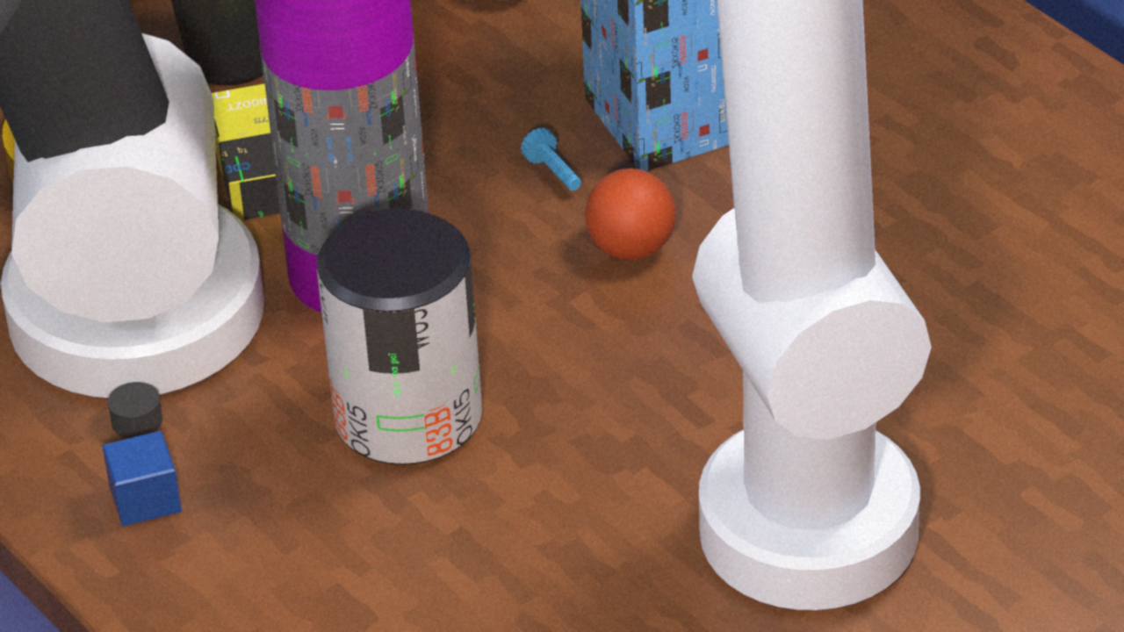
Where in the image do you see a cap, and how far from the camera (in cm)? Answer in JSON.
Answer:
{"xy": [135, 409], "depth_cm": 183.5}

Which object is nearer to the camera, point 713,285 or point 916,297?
point 713,285

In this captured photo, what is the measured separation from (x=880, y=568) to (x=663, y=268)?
26.0cm

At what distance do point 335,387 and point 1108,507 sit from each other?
380 millimetres

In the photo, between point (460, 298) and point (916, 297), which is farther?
point (916, 297)

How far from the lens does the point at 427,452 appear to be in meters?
1.810

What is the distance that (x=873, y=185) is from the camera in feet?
6.442

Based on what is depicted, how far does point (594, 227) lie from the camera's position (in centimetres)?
190.5

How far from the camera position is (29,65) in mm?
1749

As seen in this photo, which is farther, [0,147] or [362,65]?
[0,147]

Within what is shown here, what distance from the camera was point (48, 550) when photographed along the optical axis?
70.28 inches

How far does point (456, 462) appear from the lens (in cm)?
181.9

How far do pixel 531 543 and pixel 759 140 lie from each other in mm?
292

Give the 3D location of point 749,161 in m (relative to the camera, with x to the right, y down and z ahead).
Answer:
(0.081, -0.067, 1.584)

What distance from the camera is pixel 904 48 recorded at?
205.0 cm

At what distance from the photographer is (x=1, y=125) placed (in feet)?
6.667

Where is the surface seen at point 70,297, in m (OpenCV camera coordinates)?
(-0.243, -0.009, 1.825)

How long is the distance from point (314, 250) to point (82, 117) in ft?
0.528

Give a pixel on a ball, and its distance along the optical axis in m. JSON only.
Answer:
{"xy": [630, 214], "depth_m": 1.894}
